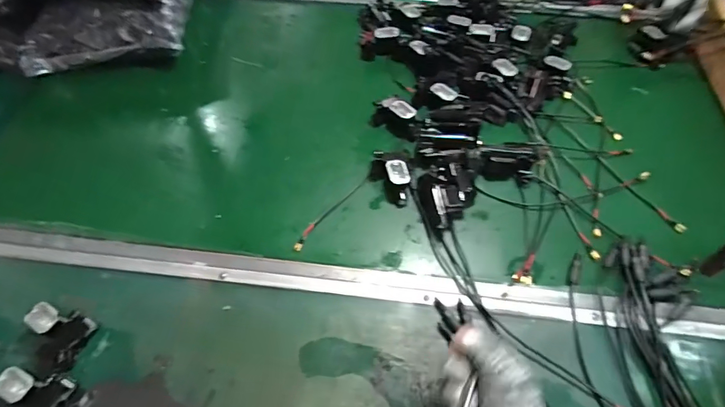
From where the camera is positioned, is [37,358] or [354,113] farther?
[354,113]

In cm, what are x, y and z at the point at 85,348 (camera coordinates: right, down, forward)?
(-32.6, 17.1, 48.9)

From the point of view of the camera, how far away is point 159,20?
743 mm

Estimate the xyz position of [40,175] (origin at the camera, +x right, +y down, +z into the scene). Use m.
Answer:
(-0.588, -0.052, 0.758)

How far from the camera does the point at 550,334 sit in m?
0.483

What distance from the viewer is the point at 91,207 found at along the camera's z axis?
793mm

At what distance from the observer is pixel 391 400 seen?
450 mm

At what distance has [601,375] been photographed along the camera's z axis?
460 millimetres

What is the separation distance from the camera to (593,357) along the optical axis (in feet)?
1.542

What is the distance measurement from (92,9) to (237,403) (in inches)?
27.75

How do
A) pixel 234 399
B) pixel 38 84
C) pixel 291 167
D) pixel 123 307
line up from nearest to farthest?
pixel 234 399 → pixel 123 307 → pixel 291 167 → pixel 38 84

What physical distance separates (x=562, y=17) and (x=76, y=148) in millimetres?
987

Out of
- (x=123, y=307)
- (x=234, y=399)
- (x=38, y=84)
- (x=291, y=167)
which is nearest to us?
(x=234, y=399)

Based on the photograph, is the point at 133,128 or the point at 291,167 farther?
the point at 133,128

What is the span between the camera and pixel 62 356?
0.464 meters

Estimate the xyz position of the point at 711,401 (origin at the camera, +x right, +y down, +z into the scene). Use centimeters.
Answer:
(37.8, 21.5, 45.0)

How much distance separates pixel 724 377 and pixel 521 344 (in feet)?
0.728

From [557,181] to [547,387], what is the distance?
296 millimetres

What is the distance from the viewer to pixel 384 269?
541 millimetres

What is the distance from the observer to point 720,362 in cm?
47.1

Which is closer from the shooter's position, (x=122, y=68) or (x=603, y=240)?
(x=603, y=240)

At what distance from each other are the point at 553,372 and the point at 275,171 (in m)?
0.458

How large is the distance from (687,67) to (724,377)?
546 mm
